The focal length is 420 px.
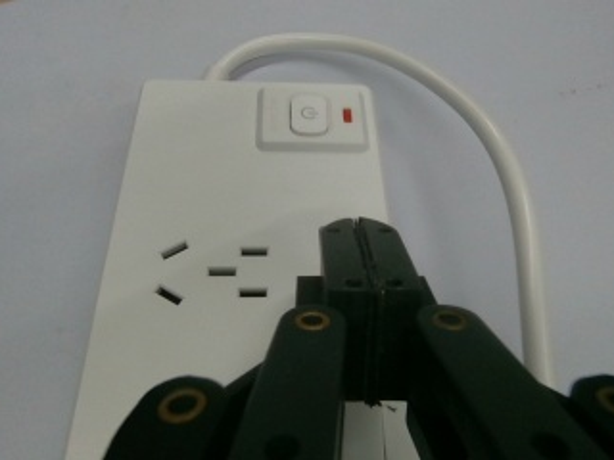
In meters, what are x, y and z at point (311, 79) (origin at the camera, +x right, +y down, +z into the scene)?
(0.002, -0.070, 0.193)

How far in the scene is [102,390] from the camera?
4.18 inches

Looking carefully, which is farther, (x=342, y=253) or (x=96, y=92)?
(x=96, y=92)

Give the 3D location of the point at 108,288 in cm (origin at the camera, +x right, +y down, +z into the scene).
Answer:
(-5.6, 1.7, 11.8)

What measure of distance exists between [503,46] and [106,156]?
7.78 inches

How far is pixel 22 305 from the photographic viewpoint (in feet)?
0.455

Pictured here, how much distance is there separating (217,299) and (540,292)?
0.089 m

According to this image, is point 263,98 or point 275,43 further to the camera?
point 275,43

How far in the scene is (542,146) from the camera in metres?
0.183

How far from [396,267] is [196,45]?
16.6cm

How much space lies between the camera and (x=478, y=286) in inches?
5.94

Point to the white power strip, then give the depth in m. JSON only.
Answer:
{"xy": [223, 259], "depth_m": 0.123}

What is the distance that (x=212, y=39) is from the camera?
0.202 meters

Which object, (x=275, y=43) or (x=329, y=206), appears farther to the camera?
(x=275, y=43)

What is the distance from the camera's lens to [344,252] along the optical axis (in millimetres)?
91

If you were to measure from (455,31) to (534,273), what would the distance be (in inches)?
6.10

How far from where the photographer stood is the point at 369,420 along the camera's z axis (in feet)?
0.278

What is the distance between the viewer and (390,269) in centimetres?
8.4
